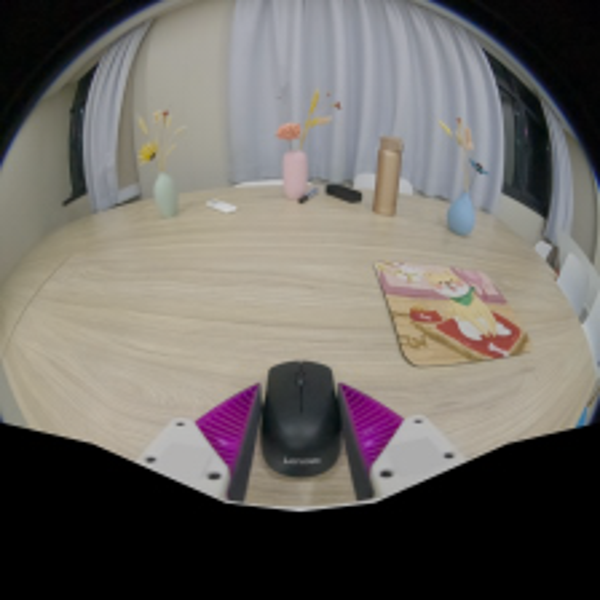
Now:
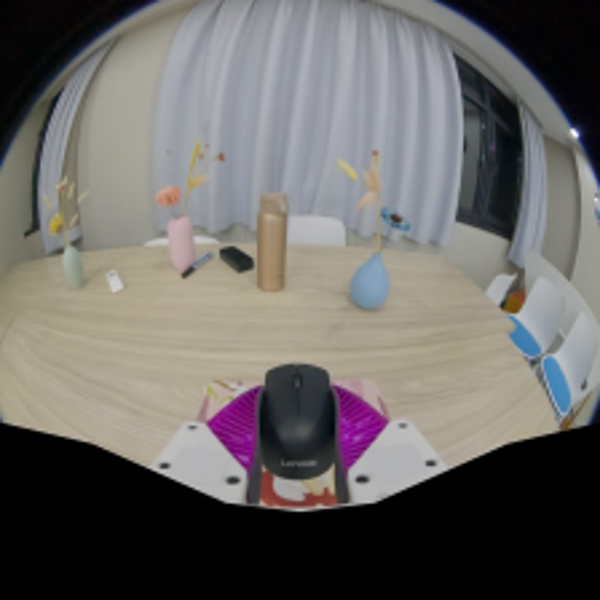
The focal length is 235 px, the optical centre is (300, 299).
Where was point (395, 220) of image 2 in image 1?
[479, 167]
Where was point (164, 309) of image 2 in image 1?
[297, 220]
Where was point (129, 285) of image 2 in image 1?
[241, 208]
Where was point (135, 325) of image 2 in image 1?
[271, 230]
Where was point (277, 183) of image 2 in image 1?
[352, 144]
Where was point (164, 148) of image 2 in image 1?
[242, 107]
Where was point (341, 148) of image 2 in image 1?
[406, 118]
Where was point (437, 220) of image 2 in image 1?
[487, 190]
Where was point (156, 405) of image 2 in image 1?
[332, 278]
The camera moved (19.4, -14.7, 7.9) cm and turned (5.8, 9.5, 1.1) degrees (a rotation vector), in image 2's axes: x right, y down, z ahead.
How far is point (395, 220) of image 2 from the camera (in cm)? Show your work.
Same point in image 1: (479, 167)
Lens distortion: too large to triangulate
Depth ~ 38.9 cm
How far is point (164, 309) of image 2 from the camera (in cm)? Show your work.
Same point in image 1: (297, 220)
Lens distortion: too large to triangulate
Depth ~ 44.0 cm
